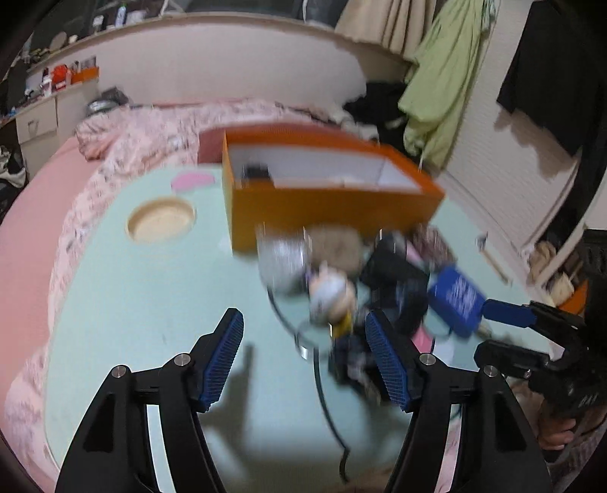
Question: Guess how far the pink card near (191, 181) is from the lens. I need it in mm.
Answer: 270 mm.

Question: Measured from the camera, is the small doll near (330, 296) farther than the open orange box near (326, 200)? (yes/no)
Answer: No.

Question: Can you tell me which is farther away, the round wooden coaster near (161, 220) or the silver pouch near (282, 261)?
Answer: The round wooden coaster.

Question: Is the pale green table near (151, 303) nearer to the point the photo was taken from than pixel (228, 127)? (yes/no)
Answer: Yes.

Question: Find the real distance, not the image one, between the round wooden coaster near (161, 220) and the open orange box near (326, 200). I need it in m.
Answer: 0.177 m.

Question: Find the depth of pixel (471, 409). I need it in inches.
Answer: 2.1 in.

